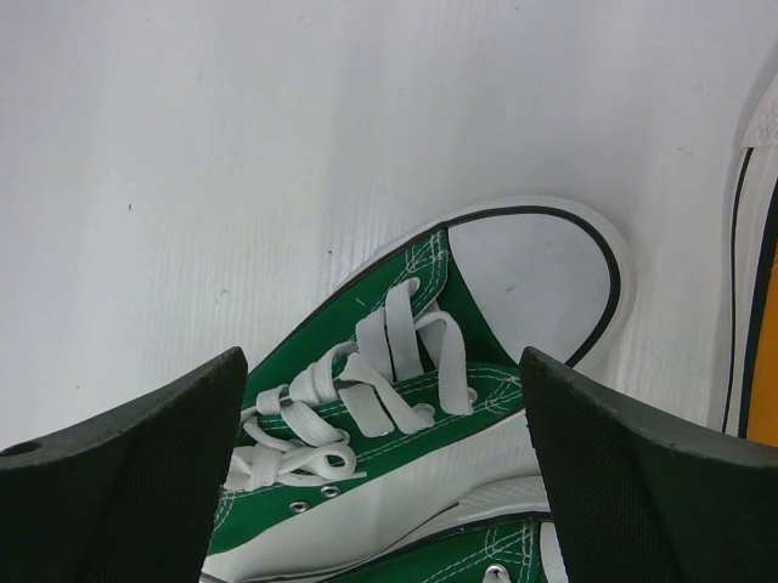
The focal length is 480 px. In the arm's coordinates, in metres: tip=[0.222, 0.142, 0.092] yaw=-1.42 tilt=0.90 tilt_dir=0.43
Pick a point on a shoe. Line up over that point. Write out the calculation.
Shoe: pixel (362, 442)
Where the gripper would land: (406, 347)
Offset right in the image ≈ -0.018 m
Offset up in the image ≈ -0.038 m
Image right, in the arm's axes = (cos(yaw), sin(yaw)) = (cos(-1.42), sin(-1.42)) = (0.150, -0.989)
Image up, in the arm's axes = (-sin(yaw), cos(yaw)) = (0.989, 0.150)
Move = offset right × image right + offset up × image up = -0.018 × (0.150, -0.989) + (-0.038) × (0.989, 0.150) = (-0.040, 0.012) m
New position = tip + move = (0.222, 0.142) + (-0.040, 0.012) = (0.182, 0.154) m
Distance to move = √((-0.040)² + 0.012²) = 0.042 m
Lined up before the move (within 0.02 m)? 0.042 ≥ 0.02, so no
